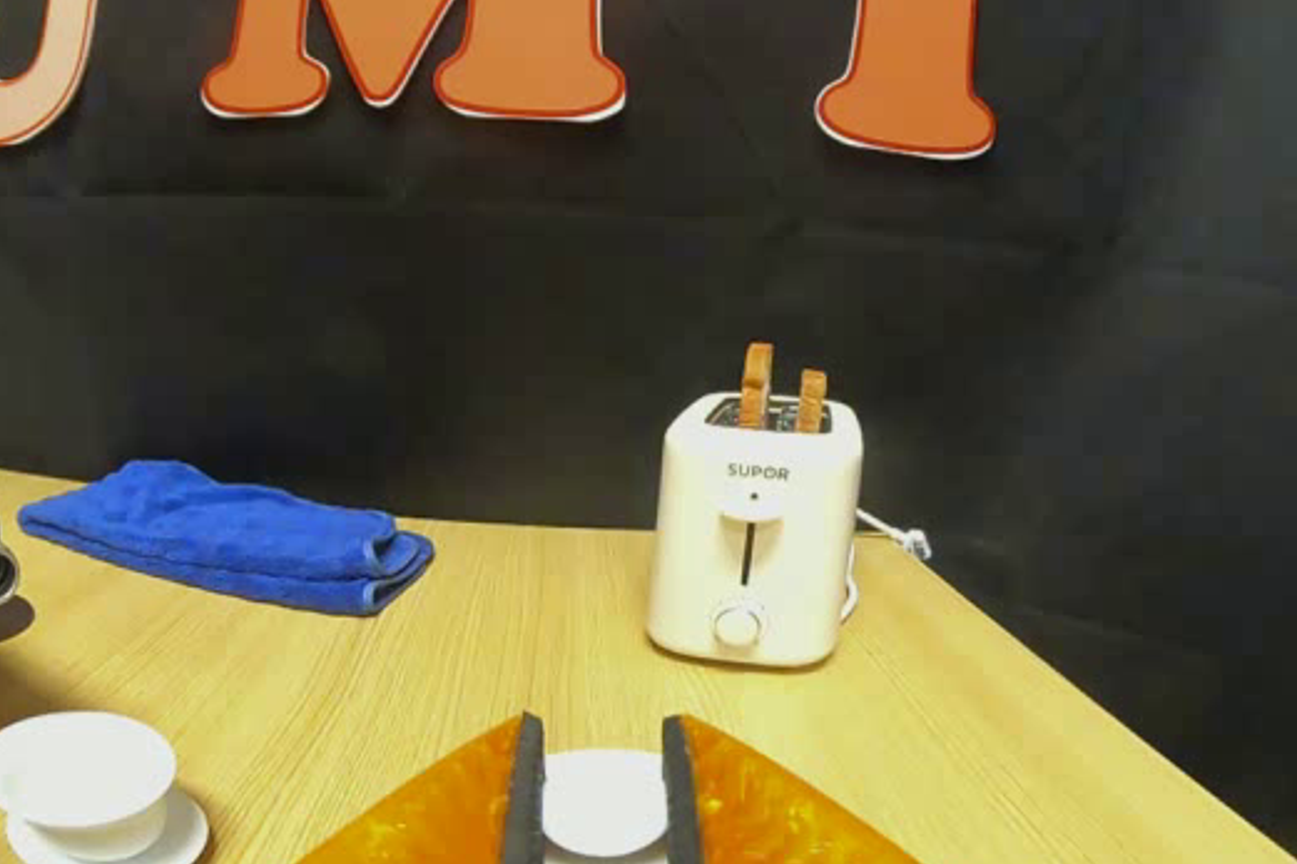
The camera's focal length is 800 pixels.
Between the blue cloth at (180, 526) and the toaster at (755, 509), the one more in the foreground is the toaster.
From the image, the width of the toaster at (755, 509) is estimated at 4.7 in.
